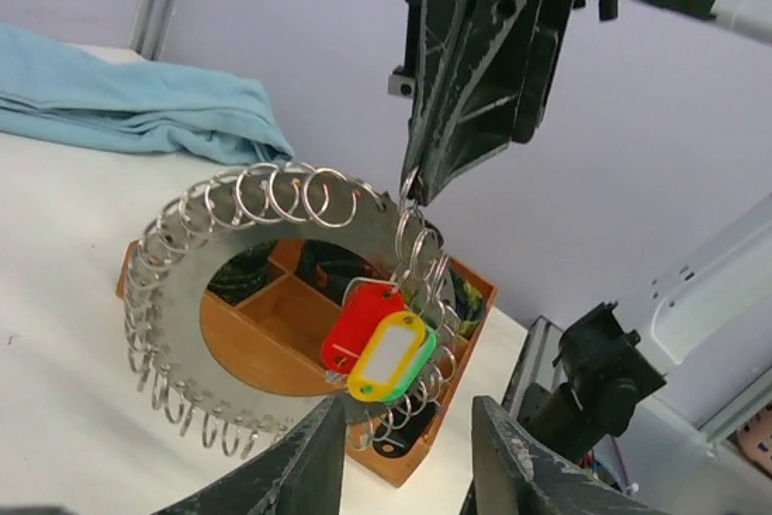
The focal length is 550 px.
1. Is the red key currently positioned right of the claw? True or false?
False
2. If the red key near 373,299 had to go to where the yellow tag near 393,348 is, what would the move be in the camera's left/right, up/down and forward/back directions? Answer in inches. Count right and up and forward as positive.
(0.3, -0.8, 0.1)
